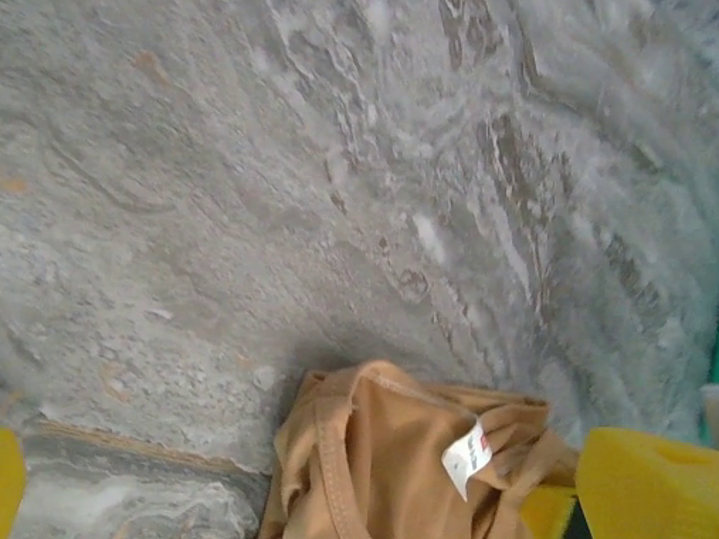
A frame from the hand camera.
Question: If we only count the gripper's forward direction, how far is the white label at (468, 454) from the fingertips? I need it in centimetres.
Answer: About 11.7 centimetres, forward only.

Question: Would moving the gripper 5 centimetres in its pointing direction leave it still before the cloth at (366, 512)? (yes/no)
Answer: Yes.

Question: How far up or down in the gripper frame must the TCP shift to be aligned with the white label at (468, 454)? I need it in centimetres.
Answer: It's 11.8 centimetres down in the gripper's frame.

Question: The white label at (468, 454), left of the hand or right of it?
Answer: I'd say right.

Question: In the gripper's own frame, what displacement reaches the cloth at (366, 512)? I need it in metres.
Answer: The gripper should go 0.028 metres to the right, 0.121 metres down and 0.088 metres forward.

